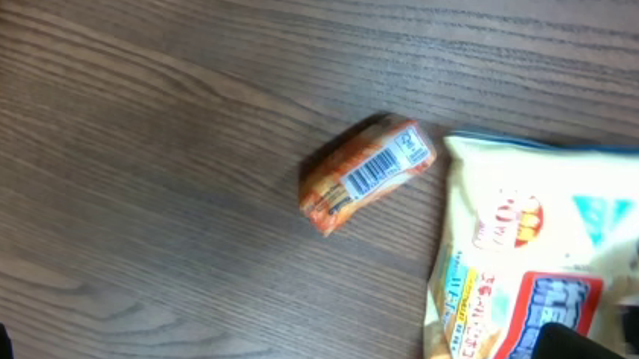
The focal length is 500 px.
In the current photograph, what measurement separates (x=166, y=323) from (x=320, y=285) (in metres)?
0.107

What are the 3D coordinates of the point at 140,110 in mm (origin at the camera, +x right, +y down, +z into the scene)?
(-111, -43, 297)

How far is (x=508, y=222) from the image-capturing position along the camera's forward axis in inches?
11.64

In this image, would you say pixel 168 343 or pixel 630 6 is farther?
pixel 168 343

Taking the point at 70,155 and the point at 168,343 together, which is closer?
the point at 70,155

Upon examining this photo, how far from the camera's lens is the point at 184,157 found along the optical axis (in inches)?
11.98

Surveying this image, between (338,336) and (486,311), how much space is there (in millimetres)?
94

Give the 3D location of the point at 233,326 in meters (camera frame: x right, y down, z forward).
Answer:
(-0.058, 0.099, 0.328)

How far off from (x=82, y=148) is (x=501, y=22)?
26.5 cm

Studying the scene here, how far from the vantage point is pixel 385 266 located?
0.324 meters

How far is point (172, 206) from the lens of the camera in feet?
1.017

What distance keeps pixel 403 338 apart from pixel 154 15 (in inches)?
10.22

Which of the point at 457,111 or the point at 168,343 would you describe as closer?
the point at 457,111

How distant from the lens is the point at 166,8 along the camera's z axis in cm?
28.6

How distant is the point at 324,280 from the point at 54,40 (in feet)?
0.748

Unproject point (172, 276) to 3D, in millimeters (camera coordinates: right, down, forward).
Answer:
(-98, 64, 319)

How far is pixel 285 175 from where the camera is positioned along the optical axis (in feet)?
1.016

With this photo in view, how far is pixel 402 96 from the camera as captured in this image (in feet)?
0.996

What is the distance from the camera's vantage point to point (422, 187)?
0.315 m

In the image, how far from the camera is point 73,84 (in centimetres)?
29.2

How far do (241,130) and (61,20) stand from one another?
0.422 feet
